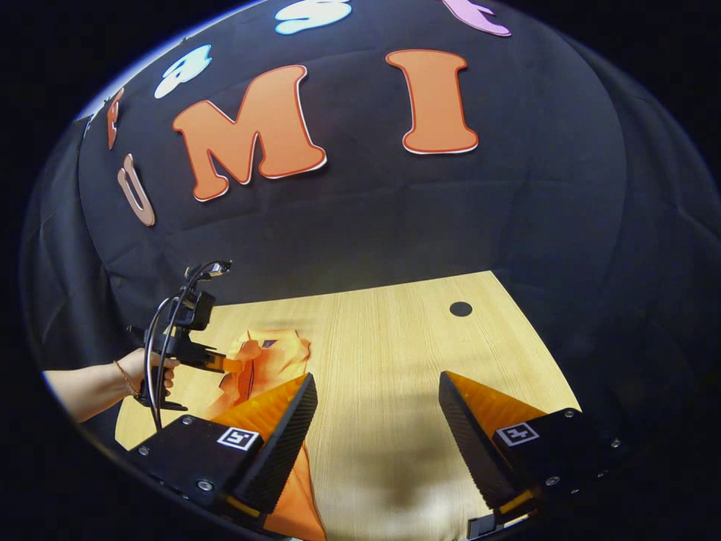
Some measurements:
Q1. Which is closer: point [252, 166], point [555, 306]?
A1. point [252, 166]

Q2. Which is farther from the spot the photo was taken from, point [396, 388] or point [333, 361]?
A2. point [333, 361]

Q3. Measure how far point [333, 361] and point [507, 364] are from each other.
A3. 341 mm

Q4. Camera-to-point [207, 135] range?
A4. 383 mm

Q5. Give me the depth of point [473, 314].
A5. 489 mm

